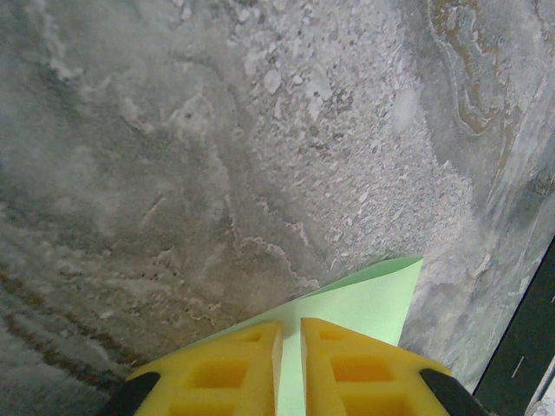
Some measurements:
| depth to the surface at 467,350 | 25.6 centimetres |
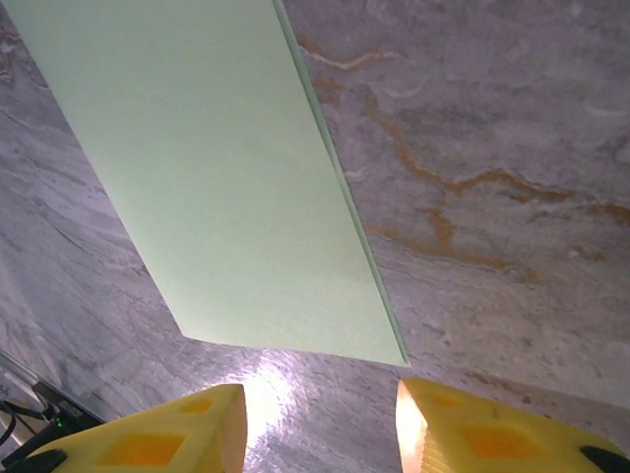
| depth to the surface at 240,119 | 10.1 centimetres |
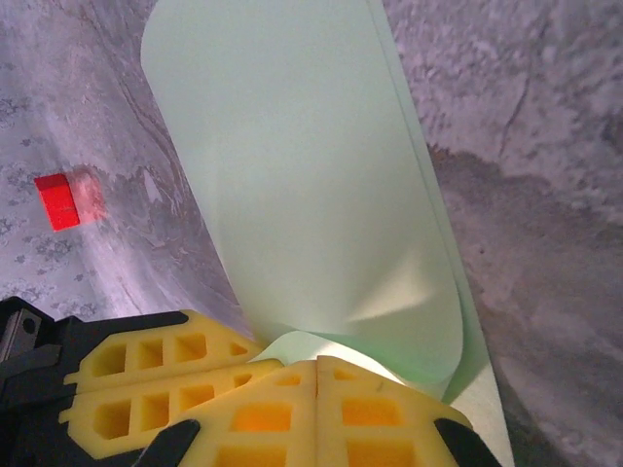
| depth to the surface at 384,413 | 7.2 centimetres |
